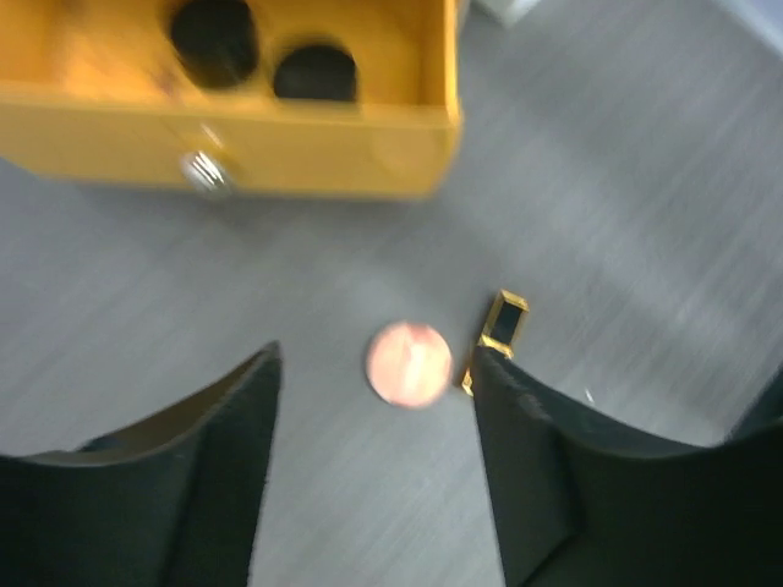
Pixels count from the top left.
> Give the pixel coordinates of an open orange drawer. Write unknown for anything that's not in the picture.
(246, 133)
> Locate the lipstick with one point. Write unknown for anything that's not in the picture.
(500, 319)
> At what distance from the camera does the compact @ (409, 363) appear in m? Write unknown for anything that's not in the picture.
roughly 0.333 m
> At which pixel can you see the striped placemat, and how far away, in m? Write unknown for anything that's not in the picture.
unknown
